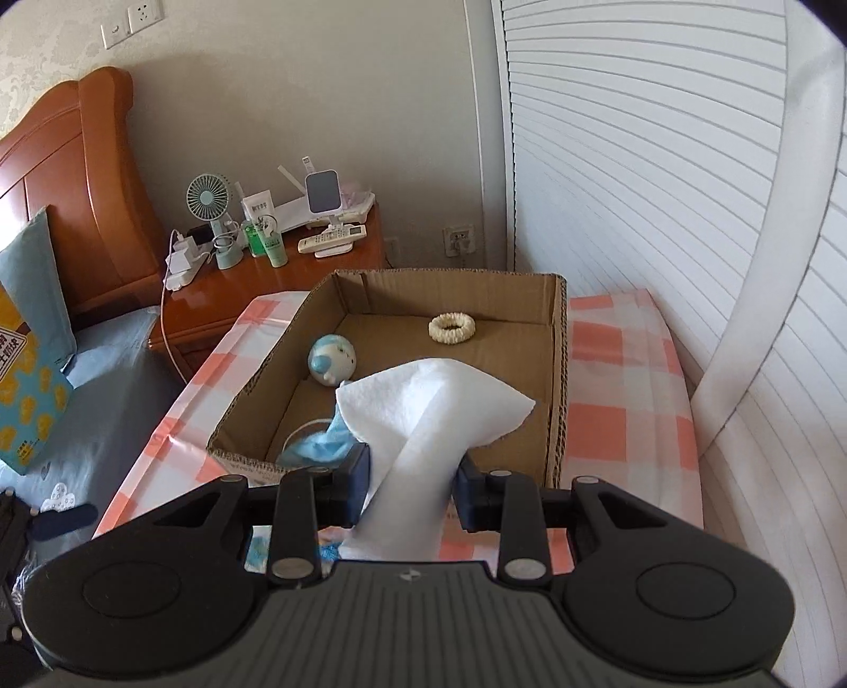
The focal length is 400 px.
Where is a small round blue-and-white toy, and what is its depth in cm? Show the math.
Location: (333, 354)
Edge pixels: (331, 334), (331, 386)
Size in pixels = 386 - 334 = 52 px
Physical size ≈ 4.9 cm
Distance = focal length × physical size / size in pixels = 400 × 4.9 / 52 = 37.7 cm
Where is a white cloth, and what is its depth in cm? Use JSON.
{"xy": [419, 414], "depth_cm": 14.3}
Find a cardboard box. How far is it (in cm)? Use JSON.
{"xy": [384, 311], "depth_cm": 45.7}
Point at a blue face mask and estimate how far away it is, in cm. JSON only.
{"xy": [327, 447], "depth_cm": 27.0}
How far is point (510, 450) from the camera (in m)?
0.305
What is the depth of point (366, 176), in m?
0.897
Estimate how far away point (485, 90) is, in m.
0.750
